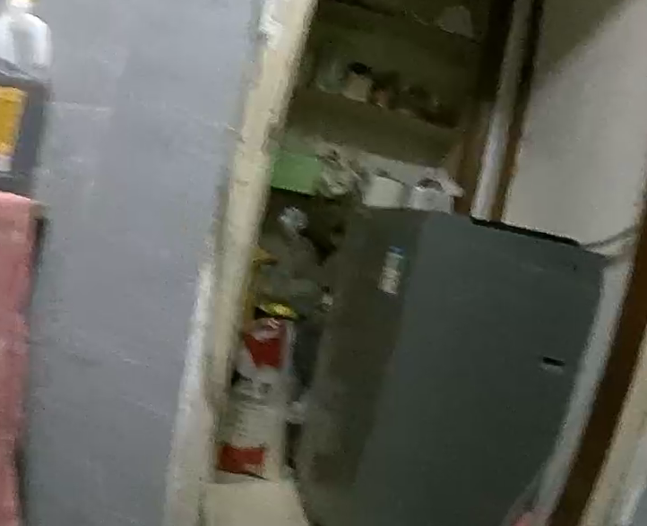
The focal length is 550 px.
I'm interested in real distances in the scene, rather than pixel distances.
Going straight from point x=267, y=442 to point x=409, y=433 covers 0.628m.
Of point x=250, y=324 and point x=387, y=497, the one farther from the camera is point x=250, y=324.
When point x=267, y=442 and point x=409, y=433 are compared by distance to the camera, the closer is point x=409, y=433.
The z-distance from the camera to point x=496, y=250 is 1.102m.
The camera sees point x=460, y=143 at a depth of 2.011m.
